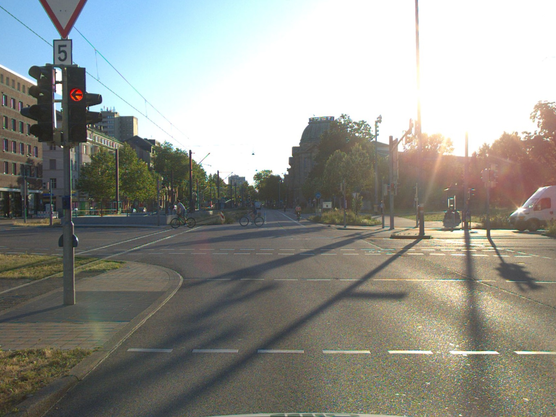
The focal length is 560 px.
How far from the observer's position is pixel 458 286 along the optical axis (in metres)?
10.8

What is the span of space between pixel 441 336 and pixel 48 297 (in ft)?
21.1

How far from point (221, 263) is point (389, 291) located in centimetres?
611

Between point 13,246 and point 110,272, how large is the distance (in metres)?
10.7

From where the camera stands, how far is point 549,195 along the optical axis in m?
34.7

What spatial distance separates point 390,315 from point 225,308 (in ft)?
8.12

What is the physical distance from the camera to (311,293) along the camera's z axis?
9952 mm

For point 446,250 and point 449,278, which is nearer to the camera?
point 449,278

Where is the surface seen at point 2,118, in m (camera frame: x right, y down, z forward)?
(-39.17, -12.22, 80.16)

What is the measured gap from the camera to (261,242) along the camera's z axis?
925 inches

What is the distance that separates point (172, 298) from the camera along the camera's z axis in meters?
9.43

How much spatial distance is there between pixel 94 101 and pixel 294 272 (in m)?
6.17

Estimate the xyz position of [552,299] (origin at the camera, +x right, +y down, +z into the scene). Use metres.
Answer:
(4.64, 1.46, 9.44)

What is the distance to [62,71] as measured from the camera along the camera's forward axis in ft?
28.0

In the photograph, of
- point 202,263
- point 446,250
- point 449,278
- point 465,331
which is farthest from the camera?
point 446,250

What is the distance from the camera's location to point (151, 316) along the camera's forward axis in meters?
7.78

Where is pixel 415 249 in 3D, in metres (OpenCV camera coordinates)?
(4.79, 1.36, 19.49)

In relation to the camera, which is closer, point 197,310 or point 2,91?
point 197,310

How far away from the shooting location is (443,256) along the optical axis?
17.1 meters

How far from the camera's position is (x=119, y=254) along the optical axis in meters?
18.5

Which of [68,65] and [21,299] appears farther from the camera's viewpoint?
[21,299]

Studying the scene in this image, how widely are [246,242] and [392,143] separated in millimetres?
20013

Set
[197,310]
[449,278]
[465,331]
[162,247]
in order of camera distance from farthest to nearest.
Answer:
1. [162,247]
2. [449,278]
3. [197,310]
4. [465,331]
